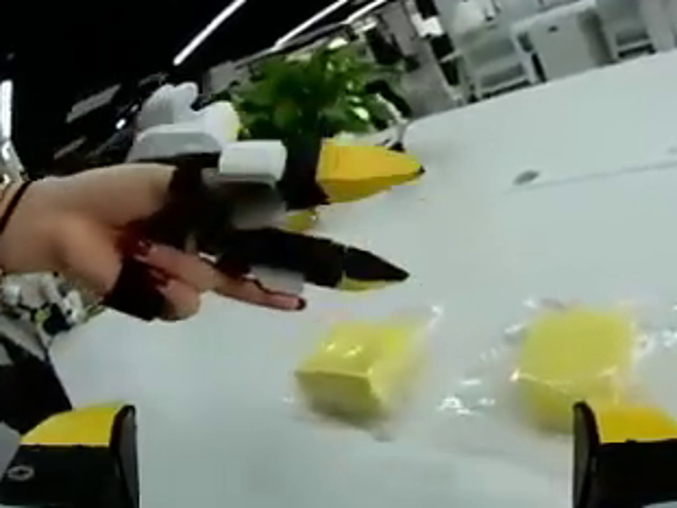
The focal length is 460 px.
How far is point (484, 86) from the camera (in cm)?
342.1
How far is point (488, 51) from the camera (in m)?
3.333
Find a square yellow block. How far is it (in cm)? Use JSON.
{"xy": [575, 352], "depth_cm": 23.8}
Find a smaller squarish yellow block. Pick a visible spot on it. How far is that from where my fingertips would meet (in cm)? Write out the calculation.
Where the fingertips would meet: pixel (392, 396), depth ≈ 12.8 cm
Smaller squarish yellow block: pixel (358, 373), depth ≈ 32.4 cm
Ahead = object depth − fingertip depth = 32.4 − 12.8 = 19.6 cm
Right of the fingertips ≈ -0.8 cm
Down from the fingertips ≈ 6.6 cm
Straight-line distance = √(ahead² + right² + down²) = √(19.6² + (-0.8)² + 6.6²) = 20.7 cm
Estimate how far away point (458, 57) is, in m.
3.630
